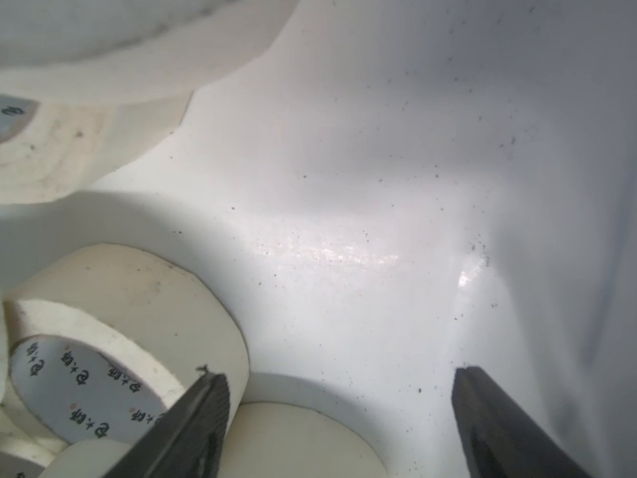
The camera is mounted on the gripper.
How far to the side of the end effector does the cream masking-tape roll at (x=298, y=464) lie? Report lengths in metres.
left 0.016 meters
In the image seen by the wrist camera, must the arm shift upward or downward to aim at the cream masking-tape roll at (x=298, y=464)?
down
